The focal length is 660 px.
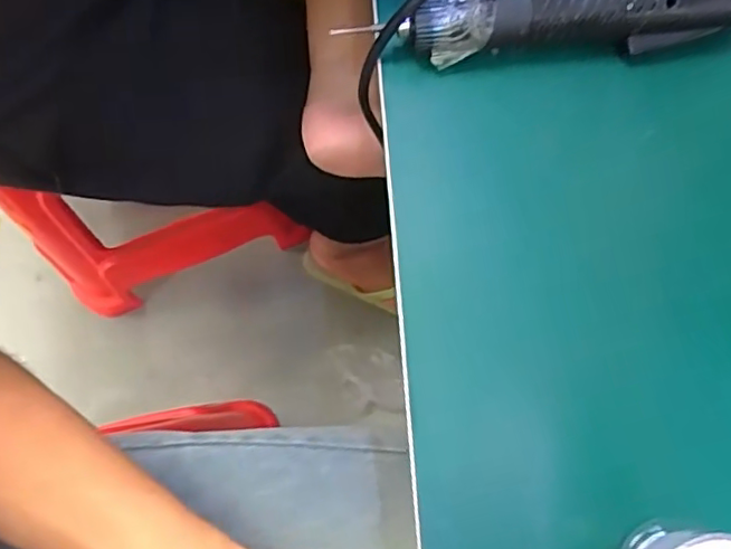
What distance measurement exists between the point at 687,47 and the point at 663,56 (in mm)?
14

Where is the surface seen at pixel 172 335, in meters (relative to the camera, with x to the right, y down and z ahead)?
(-0.323, 0.103, 1.111)

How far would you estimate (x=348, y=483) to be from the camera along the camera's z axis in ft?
1.487

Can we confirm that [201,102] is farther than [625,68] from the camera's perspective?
Yes

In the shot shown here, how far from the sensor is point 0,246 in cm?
115.8

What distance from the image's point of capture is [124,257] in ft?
3.111

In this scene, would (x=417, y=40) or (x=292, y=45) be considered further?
(x=292, y=45)

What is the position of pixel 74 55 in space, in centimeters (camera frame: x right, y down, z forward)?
(-21.1, -15.8, 47.2)

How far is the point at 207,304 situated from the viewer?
3.683 ft

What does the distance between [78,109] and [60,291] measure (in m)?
0.737

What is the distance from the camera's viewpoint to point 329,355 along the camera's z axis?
1.046m

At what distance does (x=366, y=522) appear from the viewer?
444 mm

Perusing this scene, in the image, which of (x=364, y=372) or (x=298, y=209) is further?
(x=364, y=372)

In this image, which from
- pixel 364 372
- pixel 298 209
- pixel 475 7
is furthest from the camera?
pixel 364 372

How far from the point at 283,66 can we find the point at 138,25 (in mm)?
130

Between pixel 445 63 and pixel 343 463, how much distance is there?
0.276 m

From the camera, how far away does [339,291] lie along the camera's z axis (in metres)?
1.087

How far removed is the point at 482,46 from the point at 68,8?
287mm

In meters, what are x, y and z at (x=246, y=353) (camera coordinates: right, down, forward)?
(-0.195, 0.130, 1.086)

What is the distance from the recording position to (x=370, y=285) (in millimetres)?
1089

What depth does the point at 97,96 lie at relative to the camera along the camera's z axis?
504mm

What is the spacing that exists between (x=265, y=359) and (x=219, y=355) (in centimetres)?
7.9

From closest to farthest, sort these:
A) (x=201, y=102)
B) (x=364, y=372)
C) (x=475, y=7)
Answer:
(x=475, y=7) < (x=201, y=102) < (x=364, y=372)
